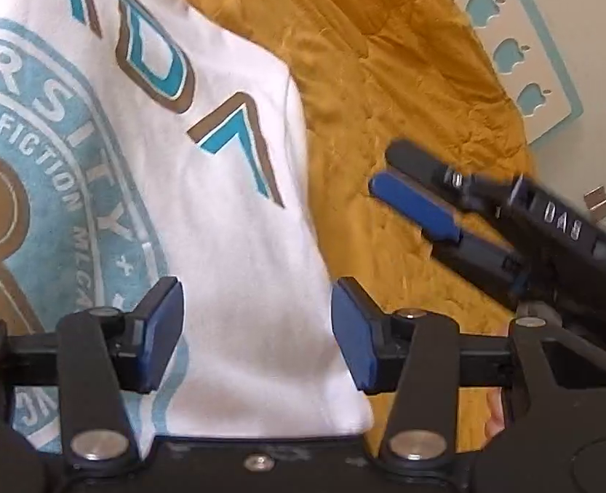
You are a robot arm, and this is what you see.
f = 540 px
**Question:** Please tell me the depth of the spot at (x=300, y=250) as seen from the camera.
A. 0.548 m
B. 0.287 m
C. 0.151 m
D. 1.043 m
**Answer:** B

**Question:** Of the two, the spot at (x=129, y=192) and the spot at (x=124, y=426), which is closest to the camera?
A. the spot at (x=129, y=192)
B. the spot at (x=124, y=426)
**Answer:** B

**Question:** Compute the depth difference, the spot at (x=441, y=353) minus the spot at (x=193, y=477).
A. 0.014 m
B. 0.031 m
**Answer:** B

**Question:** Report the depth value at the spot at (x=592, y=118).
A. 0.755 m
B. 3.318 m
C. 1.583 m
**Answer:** C

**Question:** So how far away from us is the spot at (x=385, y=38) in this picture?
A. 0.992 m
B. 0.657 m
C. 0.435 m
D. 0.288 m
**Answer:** A

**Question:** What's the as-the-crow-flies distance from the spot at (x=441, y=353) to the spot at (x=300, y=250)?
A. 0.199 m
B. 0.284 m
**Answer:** A

